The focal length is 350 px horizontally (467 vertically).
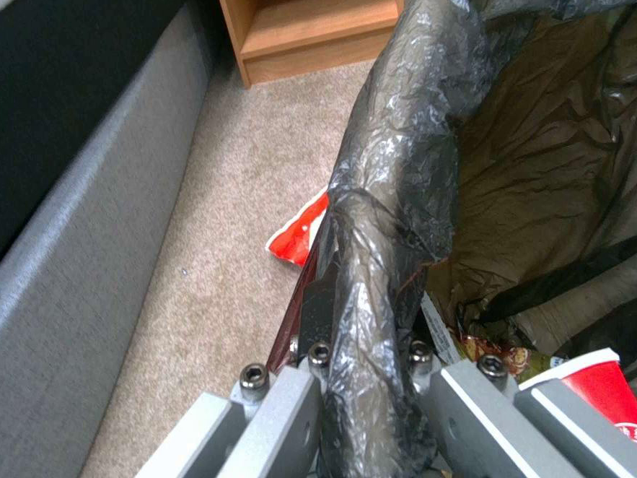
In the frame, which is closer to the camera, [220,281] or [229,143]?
[220,281]

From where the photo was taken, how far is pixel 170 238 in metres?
0.651

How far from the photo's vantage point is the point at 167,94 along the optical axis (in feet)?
2.132

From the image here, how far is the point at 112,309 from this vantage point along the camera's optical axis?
51.3cm

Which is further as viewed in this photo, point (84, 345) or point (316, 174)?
point (316, 174)

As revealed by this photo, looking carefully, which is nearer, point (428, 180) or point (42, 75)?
point (428, 180)

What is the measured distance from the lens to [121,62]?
0.538 meters

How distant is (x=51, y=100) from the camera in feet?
1.475

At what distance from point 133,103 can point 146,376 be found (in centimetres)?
31.2

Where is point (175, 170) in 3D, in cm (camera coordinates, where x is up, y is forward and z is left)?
(10.3, 70.5, 28.5)

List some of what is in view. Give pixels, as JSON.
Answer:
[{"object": "red paper cup", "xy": [607, 392]}]

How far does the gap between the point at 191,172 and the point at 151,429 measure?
40.3cm

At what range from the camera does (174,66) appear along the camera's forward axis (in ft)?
2.224

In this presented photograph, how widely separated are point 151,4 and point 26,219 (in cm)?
33.3

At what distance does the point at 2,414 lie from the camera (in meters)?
0.386

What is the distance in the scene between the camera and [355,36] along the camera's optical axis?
2.669 ft

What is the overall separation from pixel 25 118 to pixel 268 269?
0.343 meters

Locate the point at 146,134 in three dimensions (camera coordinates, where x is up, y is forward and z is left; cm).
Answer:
(13.1, 59.3, 28.9)
